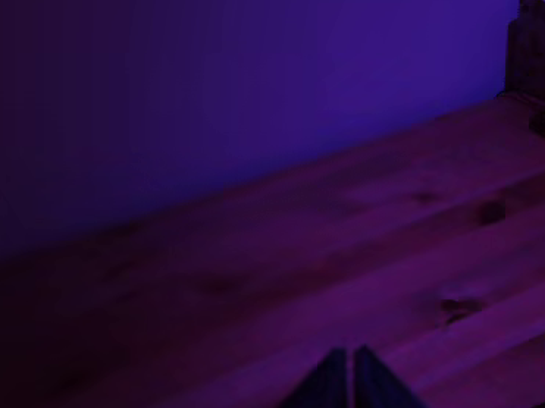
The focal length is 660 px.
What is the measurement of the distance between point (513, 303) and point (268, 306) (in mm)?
219

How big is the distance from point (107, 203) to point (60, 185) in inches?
2.00

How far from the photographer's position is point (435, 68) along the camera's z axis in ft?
2.509

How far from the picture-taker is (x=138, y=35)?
0.642m

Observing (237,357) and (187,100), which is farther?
(187,100)

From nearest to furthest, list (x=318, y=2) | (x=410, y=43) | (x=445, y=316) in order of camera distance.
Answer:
1. (x=445, y=316)
2. (x=318, y=2)
3. (x=410, y=43)

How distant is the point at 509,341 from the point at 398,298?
0.348 feet

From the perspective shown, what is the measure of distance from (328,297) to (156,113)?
10.08 inches

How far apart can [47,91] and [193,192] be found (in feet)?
0.599

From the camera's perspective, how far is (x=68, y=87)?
642 mm

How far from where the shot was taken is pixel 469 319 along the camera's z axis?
54.5 cm

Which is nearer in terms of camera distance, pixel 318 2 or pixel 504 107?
pixel 318 2

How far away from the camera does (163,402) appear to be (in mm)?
532

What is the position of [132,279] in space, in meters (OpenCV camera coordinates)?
(-0.143, 0.078, 0.694)

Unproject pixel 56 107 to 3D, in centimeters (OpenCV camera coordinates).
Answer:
(-20.2, -9.0, 64.7)

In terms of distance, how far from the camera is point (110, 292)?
681 millimetres

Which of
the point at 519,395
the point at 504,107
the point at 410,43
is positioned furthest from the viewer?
the point at 504,107

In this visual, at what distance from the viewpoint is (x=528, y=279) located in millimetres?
575

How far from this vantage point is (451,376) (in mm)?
495

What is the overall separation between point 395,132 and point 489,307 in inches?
13.00

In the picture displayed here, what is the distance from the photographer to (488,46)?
775 mm

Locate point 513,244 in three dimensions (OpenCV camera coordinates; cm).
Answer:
(23.2, 3.9, 62.3)

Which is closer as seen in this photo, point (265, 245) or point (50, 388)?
point (50, 388)
